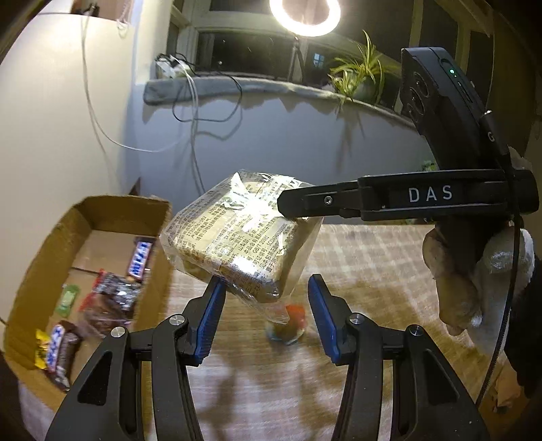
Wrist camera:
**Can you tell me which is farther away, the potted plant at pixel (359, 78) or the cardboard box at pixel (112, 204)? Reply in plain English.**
That would be the potted plant.

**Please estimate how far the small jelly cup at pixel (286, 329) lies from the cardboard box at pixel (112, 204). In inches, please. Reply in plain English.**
Roughly 10.8 inches.

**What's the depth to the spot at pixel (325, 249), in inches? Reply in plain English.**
Around 11.8 inches.

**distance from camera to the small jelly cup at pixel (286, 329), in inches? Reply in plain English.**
It's 7.7 inches away.

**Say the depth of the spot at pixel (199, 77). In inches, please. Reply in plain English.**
Somewhere near 18.2 inches.

